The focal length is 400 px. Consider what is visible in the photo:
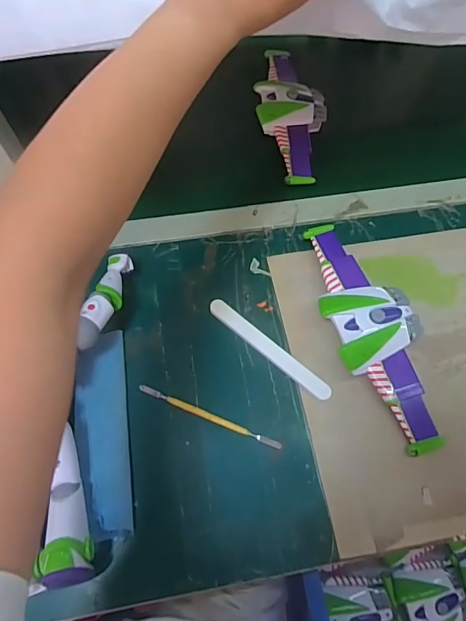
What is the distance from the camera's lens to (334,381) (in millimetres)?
459

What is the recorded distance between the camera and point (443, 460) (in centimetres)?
42.5

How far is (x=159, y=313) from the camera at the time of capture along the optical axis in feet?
1.63

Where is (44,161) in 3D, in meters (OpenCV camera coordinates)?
(-0.091, -0.072, 0.194)

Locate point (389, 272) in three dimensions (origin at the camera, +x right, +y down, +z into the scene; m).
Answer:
(0.206, -0.050, 0.530)

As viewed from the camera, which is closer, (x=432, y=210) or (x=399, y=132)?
(x=432, y=210)

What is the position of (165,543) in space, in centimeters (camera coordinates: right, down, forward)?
(-6.7, 23.2, 40.1)

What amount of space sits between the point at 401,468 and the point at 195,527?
0.22 meters

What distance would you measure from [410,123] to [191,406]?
1044 mm

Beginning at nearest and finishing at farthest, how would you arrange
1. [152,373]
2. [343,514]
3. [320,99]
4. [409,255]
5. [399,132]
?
[343,514] → [152,373] → [409,255] → [320,99] → [399,132]

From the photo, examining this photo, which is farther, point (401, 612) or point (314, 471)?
point (401, 612)

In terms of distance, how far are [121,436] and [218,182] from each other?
15.00 inches

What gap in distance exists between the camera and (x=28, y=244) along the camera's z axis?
0.595ft

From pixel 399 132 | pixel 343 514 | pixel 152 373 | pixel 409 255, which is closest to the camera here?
pixel 343 514

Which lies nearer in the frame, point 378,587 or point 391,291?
point 391,291

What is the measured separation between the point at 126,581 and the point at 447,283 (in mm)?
498

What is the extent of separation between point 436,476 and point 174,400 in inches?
11.41

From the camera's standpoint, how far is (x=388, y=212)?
1.868 ft

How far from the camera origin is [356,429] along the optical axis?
44.0 centimetres

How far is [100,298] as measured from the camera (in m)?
0.43

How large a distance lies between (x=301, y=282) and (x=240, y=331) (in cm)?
10.1

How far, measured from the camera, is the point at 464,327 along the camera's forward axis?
1.629 feet

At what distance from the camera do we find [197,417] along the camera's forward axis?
0.45 metres
